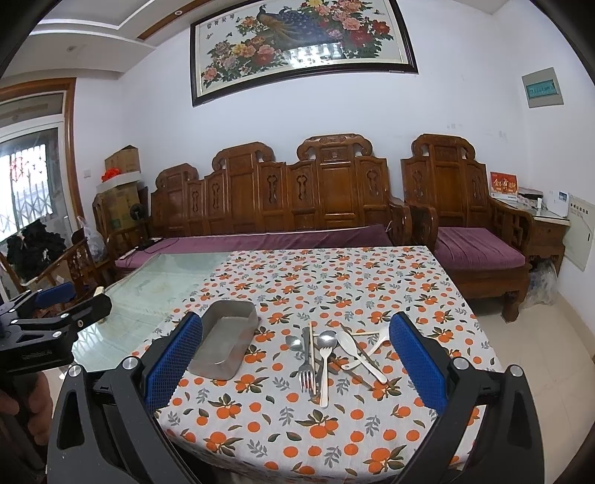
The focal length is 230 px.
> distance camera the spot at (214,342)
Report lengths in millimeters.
489 mm
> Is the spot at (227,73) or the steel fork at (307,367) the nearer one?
the steel fork at (307,367)
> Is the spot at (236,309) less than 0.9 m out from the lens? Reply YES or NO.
YES
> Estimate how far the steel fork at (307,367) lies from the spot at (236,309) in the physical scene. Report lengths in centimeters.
25.1 cm
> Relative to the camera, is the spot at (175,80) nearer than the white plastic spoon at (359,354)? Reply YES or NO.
NO
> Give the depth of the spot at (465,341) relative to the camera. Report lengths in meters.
0.369 m
